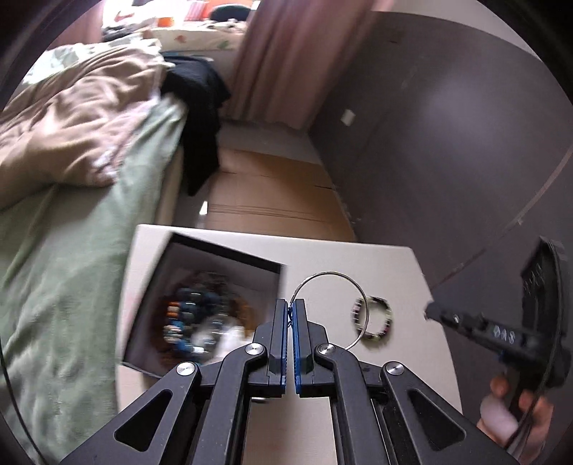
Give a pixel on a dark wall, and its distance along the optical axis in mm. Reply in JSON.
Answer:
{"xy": [448, 143], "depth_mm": 554}

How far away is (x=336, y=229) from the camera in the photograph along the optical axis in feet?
3.356

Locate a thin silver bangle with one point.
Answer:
[331,276]

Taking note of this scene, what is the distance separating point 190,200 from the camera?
32.60 inches

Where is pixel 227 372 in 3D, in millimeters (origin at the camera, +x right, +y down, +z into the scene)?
(-20, 41, 63)

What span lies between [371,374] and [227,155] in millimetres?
1204

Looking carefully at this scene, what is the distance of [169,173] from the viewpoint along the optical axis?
51.3 cm

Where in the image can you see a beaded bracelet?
(372, 319)

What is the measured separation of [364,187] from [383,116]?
14.77 inches

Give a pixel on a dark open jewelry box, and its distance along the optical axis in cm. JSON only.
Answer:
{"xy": [201, 308], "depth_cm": 16.9}

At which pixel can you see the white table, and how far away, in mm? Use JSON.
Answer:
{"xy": [394, 265], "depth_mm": 331}

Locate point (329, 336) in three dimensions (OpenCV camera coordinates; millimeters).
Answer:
(45, 96, 226)

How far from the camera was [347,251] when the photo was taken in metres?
0.310

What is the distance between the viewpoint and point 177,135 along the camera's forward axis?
42.5 cm

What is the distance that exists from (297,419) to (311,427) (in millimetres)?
19

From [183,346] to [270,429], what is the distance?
10.9 centimetres

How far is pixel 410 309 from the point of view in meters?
0.289

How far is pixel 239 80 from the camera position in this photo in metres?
1.033

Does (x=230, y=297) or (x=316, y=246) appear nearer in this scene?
(x=230, y=297)

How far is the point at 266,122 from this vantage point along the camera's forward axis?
4.664 ft

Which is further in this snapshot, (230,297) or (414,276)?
(414,276)

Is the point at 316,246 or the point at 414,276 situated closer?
the point at 316,246
